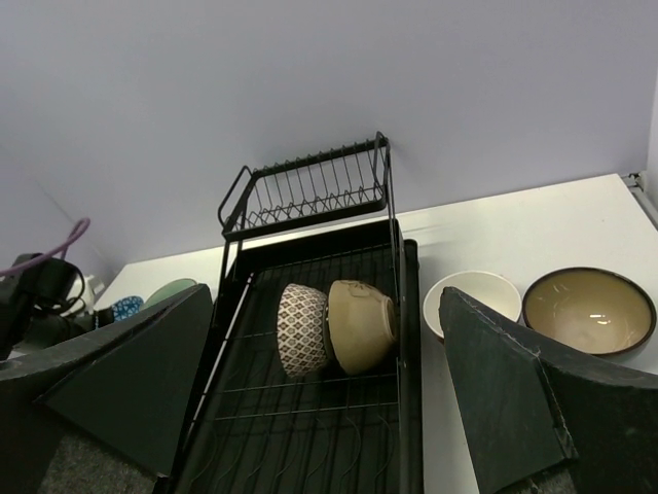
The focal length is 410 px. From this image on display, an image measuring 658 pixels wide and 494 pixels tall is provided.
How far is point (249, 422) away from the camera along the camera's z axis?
0.516 meters

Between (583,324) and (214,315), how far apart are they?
48.3 centimetres

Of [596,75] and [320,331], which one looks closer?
[320,331]

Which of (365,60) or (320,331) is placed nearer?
(320,331)

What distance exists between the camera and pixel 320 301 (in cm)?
48.2

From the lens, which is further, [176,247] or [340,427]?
[176,247]

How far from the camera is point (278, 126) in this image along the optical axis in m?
0.719

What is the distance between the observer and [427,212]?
30.10 inches

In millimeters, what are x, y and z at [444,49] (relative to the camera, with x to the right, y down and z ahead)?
(160, -289, 597)

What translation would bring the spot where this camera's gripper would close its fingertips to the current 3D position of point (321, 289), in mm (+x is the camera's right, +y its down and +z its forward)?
(-20, 54, 503)

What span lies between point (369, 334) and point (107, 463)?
1.213 ft

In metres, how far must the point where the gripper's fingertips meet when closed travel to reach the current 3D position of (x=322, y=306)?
0.331

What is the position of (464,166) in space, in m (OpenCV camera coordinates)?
(0.223, -0.138, 0.708)

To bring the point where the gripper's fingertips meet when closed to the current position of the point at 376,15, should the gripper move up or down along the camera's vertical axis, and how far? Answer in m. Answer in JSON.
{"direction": "up", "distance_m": 0.350}

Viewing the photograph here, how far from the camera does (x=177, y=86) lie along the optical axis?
702 millimetres

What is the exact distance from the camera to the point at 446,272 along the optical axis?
631mm

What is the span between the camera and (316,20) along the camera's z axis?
599mm

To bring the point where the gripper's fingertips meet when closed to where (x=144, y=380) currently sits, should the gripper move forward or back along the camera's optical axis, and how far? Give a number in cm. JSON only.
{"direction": "back", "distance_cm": 4.9}

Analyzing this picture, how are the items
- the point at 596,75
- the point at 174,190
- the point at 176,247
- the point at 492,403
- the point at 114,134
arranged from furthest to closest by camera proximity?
the point at 176,247, the point at 174,190, the point at 114,134, the point at 596,75, the point at 492,403

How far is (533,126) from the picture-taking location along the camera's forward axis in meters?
0.644

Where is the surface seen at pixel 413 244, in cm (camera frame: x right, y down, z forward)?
(12.1, -0.1, 63.6)

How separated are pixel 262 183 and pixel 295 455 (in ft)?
1.622

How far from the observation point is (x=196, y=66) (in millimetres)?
673

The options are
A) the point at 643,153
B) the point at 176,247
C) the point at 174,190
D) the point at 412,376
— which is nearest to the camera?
the point at 412,376

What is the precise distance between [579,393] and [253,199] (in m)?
0.778

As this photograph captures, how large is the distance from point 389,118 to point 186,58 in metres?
0.352
